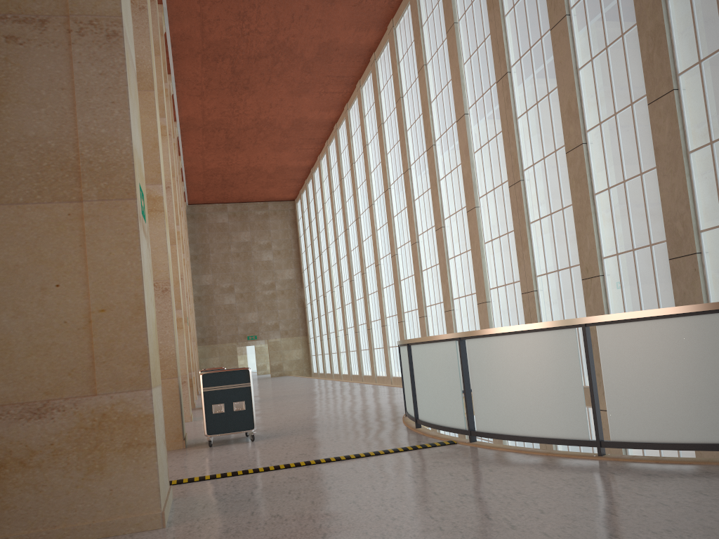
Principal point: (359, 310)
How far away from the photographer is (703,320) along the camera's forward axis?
698cm

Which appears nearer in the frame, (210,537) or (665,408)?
(210,537)

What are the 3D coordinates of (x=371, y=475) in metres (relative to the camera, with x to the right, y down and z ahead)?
(0.16, 2.17, 8.14)

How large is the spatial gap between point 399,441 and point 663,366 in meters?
4.90

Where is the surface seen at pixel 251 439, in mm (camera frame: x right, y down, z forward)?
(-2234, 2685, 12879)

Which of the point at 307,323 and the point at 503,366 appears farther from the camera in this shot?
the point at 307,323

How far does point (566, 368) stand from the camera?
8.13m

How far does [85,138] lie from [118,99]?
22.4 inches

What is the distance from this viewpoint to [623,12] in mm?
14597

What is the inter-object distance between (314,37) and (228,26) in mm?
4286

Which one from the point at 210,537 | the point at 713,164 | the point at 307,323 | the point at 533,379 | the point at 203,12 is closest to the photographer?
the point at 210,537

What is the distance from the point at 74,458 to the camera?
20.9 feet

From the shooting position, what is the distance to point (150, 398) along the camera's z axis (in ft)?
21.7

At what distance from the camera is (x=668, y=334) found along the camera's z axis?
720 cm

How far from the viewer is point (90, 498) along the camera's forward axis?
6387mm

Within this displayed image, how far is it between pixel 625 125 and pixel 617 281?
3.75m

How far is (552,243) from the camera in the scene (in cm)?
1831

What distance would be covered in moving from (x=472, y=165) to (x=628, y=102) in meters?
8.44

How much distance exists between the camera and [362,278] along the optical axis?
39104 millimetres

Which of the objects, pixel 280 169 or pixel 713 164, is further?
pixel 280 169

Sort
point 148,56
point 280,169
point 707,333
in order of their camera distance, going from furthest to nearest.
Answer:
1. point 280,169
2. point 148,56
3. point 707,333

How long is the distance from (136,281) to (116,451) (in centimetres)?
180

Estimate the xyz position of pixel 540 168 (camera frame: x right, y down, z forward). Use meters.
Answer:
(5.41, -4.25, 18.58)
